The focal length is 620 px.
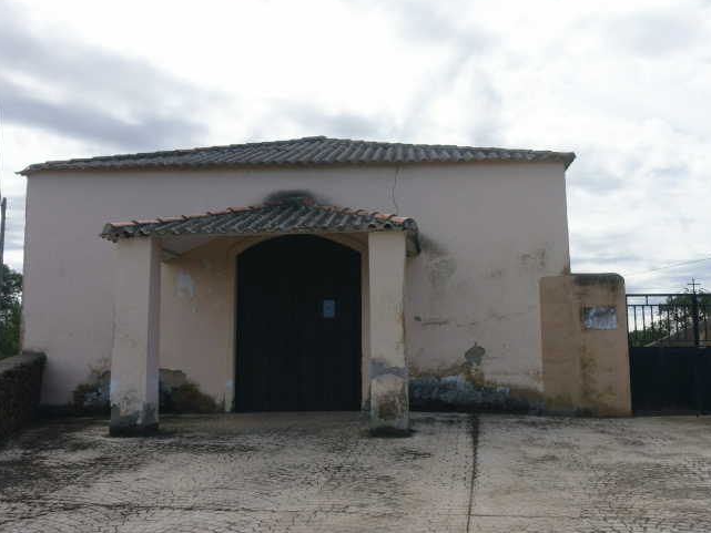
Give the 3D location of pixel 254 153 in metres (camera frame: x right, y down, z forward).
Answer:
(-1.65, -1.87, 10.43)

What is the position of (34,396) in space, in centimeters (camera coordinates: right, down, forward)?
(-453, 184, 925)

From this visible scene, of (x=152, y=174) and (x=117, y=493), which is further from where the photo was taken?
(x=152, y=174)

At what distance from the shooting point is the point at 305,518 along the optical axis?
15.0 ft

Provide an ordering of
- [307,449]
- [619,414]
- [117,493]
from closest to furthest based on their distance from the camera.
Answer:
[117,493]
[307,449]
[619,414]

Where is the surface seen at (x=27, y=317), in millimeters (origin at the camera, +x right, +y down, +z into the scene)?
(-4916, 763, 9793)

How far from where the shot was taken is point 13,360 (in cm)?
893

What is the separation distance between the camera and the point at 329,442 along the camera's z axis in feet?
22.8

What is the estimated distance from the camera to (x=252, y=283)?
9.56m

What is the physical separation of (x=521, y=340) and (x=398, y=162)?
3.22 m

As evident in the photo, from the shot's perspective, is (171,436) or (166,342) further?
(166,342)

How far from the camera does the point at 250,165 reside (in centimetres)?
968

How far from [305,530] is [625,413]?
600 cm

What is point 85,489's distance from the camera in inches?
217

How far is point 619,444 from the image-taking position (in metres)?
6.74

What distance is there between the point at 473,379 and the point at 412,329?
44.7 inches

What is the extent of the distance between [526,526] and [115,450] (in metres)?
4.57

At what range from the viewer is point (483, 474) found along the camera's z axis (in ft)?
18.2

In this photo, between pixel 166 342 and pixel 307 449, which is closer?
pixel 307 449

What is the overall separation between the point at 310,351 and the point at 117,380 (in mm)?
2775

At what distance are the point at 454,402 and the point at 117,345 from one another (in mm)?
4542

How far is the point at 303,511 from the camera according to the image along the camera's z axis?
4714 mm

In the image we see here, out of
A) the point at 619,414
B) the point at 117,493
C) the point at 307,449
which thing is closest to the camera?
the point at 117,493
